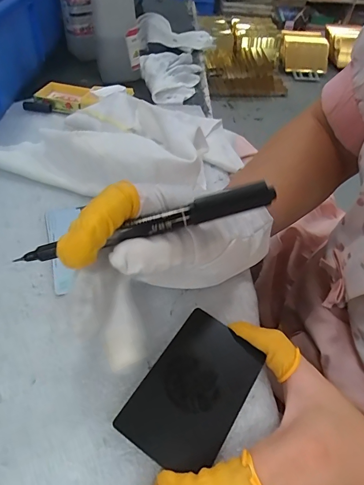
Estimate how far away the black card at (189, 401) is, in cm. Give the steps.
Edges: (241, 337), (151, 459)
Actual size ≈ 8.7 cm
Size in pixels = √((241 − 151)² + (459 − 337)²) = 152 px
Focal length ≈ 350 px
Depth = focal length × actual size ÷ size in pixels = 350 × 8.7 ÷ 152 = 20.0 cm
